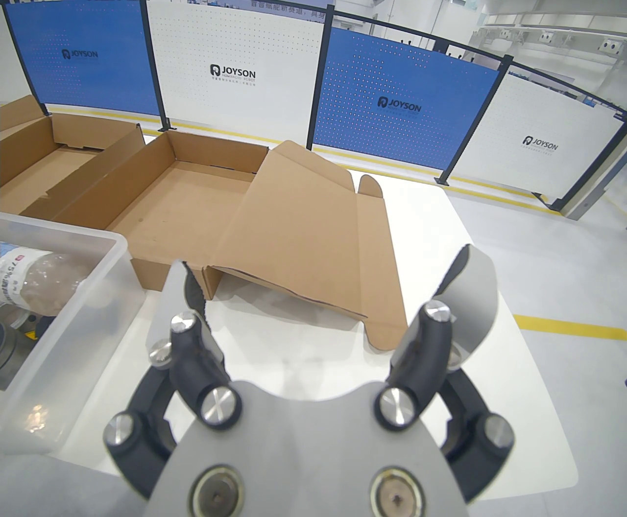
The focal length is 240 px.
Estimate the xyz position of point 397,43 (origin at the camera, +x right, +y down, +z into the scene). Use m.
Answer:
(0.662, -1.593, 1.724)

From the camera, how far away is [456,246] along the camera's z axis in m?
0.45

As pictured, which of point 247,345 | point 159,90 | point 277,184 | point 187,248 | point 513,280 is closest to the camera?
point 247,345

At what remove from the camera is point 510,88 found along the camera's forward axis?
5.894 ft

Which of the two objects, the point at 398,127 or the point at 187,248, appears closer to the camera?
the point at 187,248

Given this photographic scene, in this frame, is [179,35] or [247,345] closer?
[247,345]

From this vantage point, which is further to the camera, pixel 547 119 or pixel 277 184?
pixel 547 119

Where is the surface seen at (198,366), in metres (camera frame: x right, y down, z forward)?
(-0.035, 0.036, 0.070)

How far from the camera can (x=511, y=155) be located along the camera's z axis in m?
2.17

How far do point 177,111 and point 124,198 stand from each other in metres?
2.52

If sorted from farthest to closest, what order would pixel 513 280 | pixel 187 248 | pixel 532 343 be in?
pixel 513 280, pixel 532 343, pixel 187 248

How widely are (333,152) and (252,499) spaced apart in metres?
2.60

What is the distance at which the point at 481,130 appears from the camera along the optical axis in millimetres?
2060

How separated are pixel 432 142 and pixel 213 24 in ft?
7.02

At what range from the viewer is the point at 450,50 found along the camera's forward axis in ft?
5.89

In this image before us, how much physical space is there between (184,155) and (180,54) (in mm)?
2231

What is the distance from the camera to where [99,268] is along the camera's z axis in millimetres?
201

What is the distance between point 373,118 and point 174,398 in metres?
2.45

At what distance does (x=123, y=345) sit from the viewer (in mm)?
246

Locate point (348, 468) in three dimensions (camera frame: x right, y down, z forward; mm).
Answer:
(8, 48, 49)

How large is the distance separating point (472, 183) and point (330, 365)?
2.87 meters

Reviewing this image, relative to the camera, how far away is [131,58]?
1.94 m

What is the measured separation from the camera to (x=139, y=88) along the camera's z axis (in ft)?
6.99
